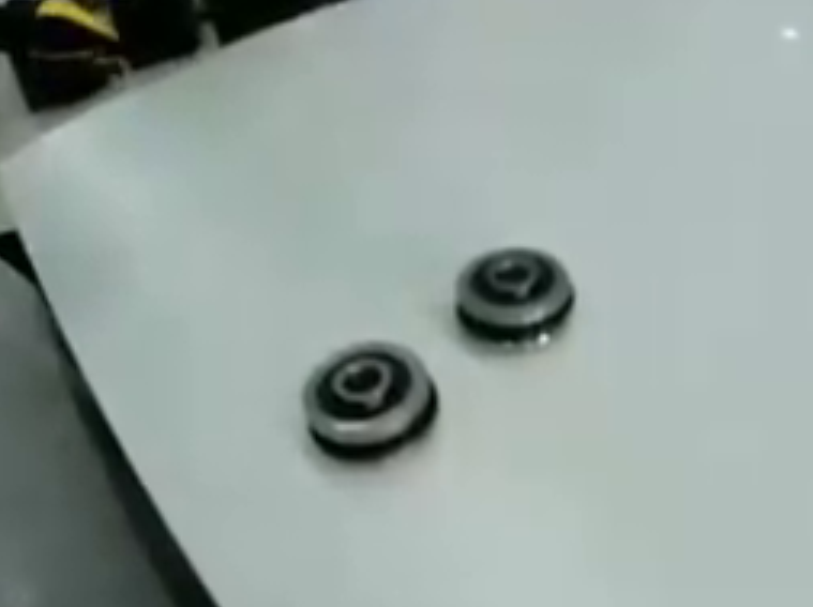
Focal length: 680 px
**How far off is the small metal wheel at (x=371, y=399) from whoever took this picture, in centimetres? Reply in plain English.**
From the viewpoint of this photo, the small metal wheel at (x=371, y=399) is 21.3 cm away.

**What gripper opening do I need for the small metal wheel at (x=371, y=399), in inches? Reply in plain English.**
The width of the small metal wheel at (x=371, y=399) is 1.7 in.

